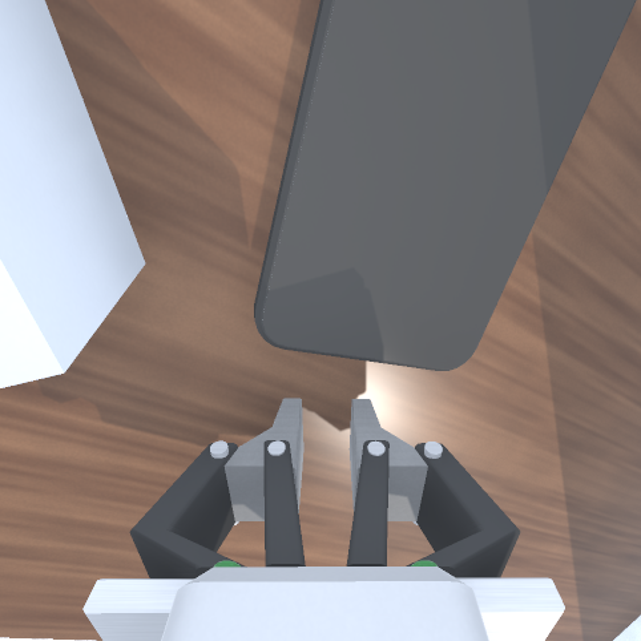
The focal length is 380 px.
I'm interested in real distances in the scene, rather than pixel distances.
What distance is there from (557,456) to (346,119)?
170 mm

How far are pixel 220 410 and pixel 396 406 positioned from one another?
0.201ft

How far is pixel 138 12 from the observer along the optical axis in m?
0.078

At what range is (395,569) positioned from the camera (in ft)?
0.197

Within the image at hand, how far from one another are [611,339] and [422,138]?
4.62 inches

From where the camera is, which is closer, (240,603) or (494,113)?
(240,603)

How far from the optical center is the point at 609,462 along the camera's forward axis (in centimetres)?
17.9

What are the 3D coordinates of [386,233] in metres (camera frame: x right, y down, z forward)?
(0.018, -0.023, 0.099)

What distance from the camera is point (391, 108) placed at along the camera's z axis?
8.8 cm

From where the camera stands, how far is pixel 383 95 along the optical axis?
0.086 metres

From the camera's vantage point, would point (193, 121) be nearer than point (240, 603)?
No

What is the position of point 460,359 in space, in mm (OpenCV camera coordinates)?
(46, 13, 122)

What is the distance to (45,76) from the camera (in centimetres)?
6.6

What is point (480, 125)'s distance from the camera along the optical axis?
0.307 ft

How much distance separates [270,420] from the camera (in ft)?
0.409

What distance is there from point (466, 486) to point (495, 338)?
62 millimetres
